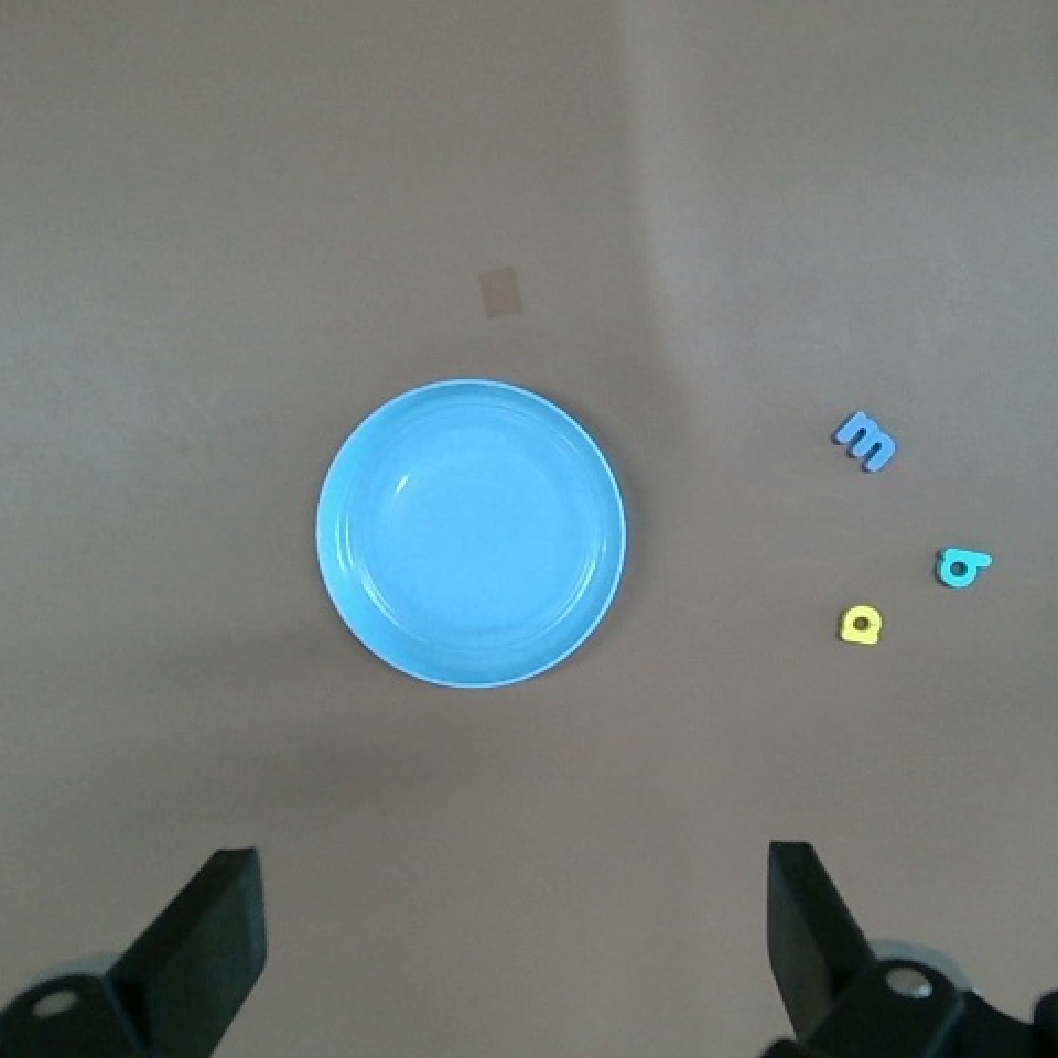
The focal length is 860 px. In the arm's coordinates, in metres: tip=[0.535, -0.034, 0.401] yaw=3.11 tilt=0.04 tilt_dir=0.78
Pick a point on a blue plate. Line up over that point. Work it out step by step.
Blue plate: pixel (470, 512)
Going straight down, the gripper lands at: (573, 563)
Offset right in the image ≈ -0.067 m
Offset up in the image ≈ 0.035 m
Image right, in the arm's axes = (cos(yaw), sin(yaw)) = (cos(3.11), sin(3.11)) = (-1.000, 0.032)
Image up, in the arm's axes = (-sin(yaw), cos(yaw)) = (-0.032, -1.000)
Move = offset right · image right + offset up · image up = -0.067 · (-1.000, 0.032) + 0.035 · (-0.032, -1.000) = (0.066, -0.037) m
Goal = tip + move = (0.535, -0.034) + (0.066, -0.037) = (0.601, -0.071) m
Length of the move = √(0.066² + (-0.037)²) = 0.076 m
Lined up already (within 0.02 m)? 0.076 ≥ 0.02, so no
